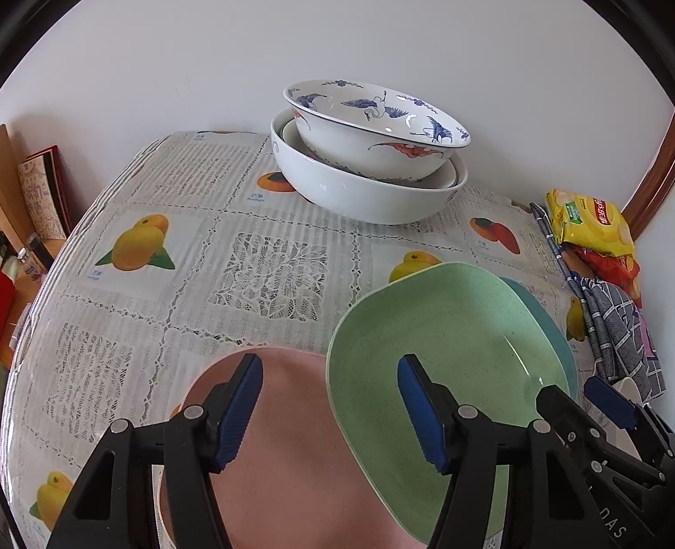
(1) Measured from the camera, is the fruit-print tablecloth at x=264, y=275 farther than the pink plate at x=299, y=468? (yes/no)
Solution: Yes.
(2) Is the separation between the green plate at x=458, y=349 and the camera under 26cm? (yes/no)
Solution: Yes.
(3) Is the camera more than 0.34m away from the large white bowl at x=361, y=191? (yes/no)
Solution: No.
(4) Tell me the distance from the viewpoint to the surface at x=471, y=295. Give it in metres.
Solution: 0.152m.
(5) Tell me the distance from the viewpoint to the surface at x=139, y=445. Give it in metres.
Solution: 0.049m.
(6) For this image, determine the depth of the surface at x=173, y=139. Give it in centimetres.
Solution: 30.2cm.
